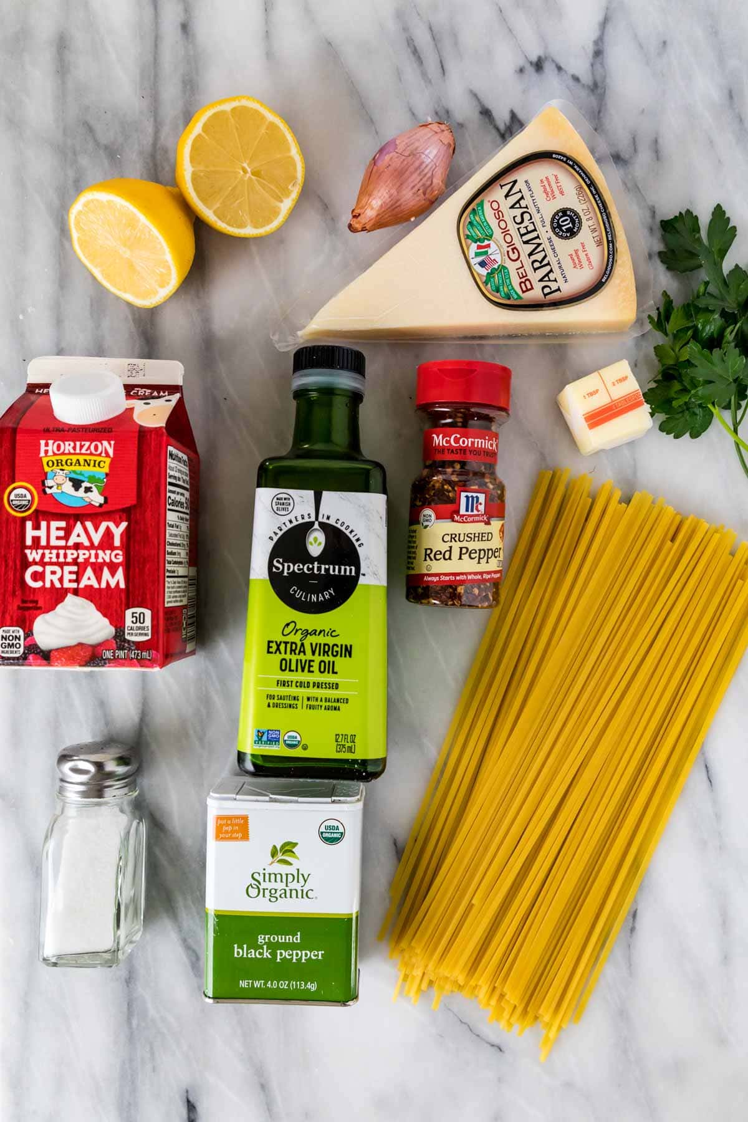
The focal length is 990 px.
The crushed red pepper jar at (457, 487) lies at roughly 44.1 cm from the camera.
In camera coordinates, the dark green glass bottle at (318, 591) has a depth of 42.4 cm.
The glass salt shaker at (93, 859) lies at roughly 45.2 cm from the camera.
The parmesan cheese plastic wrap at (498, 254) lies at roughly 46.8 cm from the camera.
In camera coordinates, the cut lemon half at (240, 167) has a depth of 45.3 cm.
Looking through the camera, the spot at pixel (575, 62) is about 49.2 cm away.
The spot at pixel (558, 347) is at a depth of 49.0 cm.
